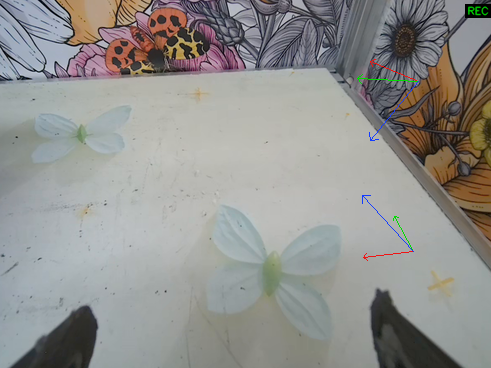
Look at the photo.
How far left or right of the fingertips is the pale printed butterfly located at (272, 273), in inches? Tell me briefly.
My estimate is 1.1 in right.

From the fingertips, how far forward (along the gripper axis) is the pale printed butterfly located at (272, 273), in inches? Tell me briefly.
About 3.3 in along the axis.

